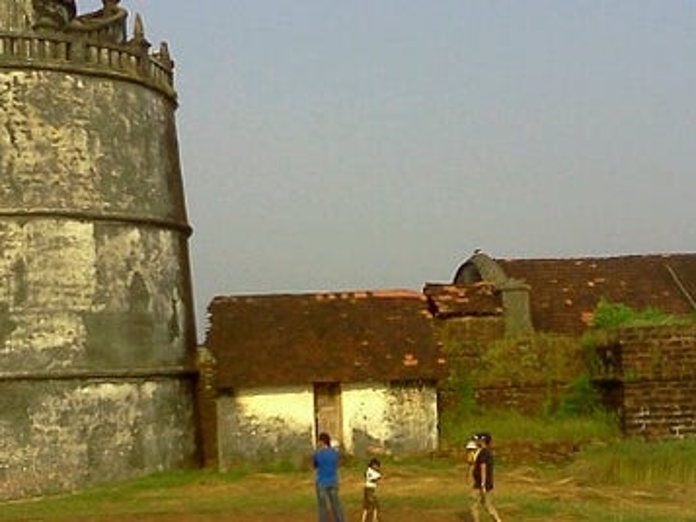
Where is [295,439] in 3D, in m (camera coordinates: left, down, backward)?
(0.69, 2.35, -16.52)

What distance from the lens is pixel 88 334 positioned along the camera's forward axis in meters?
16.0

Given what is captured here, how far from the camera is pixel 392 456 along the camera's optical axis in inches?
652

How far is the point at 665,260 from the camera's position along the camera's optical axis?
2194cm

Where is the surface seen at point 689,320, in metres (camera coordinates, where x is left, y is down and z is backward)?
(-5.03, 0.88, -18.27)

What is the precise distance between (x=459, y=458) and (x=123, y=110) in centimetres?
640

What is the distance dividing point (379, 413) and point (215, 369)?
228cm

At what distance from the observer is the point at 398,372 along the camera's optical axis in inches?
654

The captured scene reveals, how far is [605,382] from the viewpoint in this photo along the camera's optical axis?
55.8ft

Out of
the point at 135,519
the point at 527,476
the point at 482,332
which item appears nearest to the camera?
the point at 135,519

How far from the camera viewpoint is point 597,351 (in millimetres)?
17423

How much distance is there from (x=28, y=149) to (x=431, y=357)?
591cm

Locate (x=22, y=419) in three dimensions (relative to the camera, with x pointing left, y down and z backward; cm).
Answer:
(398, 195, -1549)

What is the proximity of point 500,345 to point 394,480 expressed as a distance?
3543 millimetres

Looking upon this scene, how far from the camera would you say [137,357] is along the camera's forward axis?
53.9 ft

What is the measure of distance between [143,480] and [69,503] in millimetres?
1539

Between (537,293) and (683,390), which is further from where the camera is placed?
(537,293)

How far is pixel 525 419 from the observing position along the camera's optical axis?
56.5 feet

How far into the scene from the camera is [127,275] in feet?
53.9

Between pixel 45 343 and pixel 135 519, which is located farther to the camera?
pixel 45 343

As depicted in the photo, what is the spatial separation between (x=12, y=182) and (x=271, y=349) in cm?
400

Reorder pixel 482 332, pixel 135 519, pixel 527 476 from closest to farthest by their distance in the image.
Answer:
1. pixel 135 519
2. pixel 527 476
3. pixel 482 332
